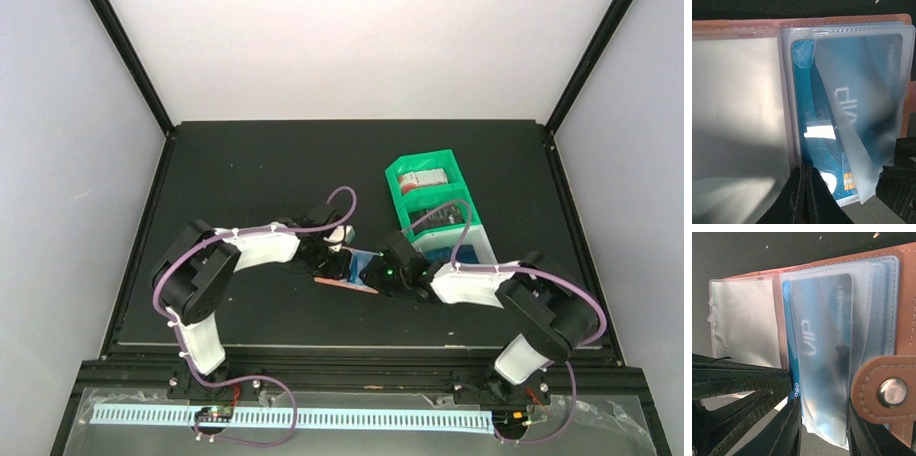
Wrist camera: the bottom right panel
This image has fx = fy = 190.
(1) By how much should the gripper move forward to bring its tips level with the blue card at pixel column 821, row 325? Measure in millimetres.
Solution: 22mm
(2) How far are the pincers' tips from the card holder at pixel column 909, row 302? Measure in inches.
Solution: 2.5in
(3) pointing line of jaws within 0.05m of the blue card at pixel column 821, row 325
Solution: yes
